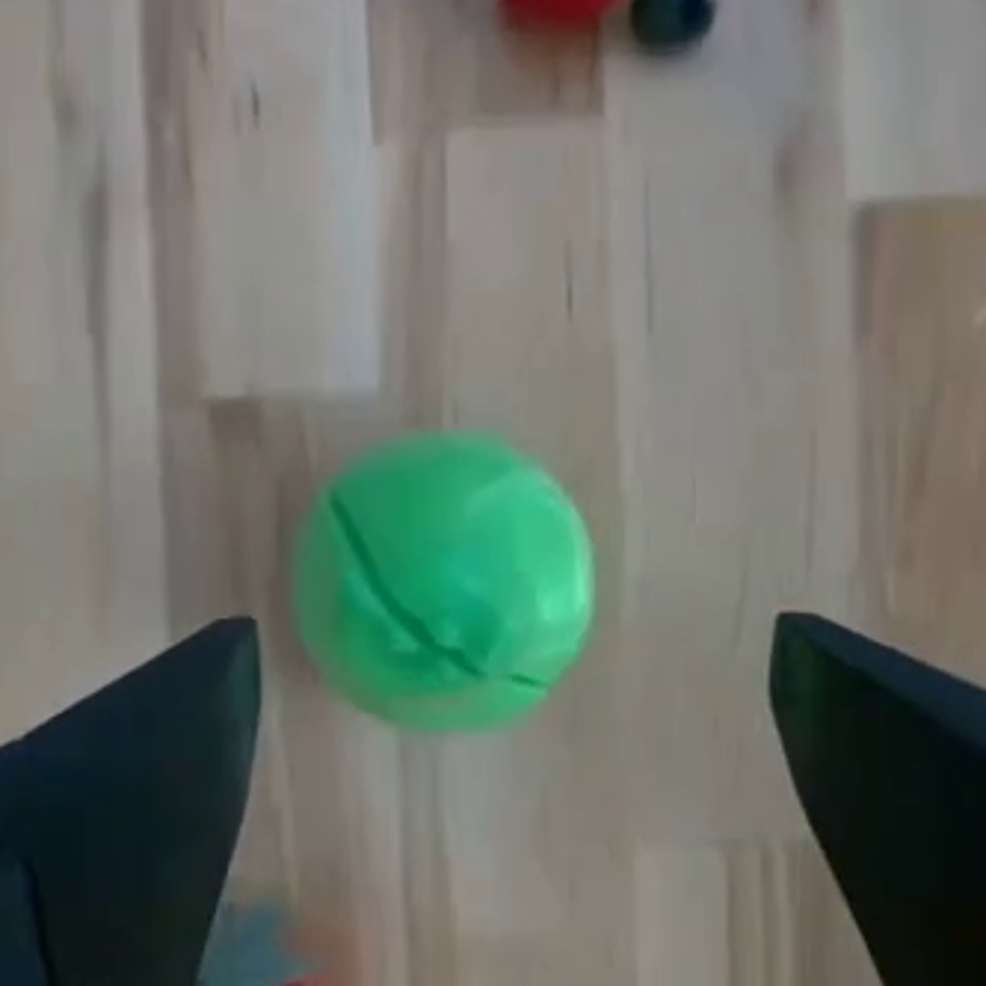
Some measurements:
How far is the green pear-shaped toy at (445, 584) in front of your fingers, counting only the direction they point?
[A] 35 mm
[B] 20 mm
B
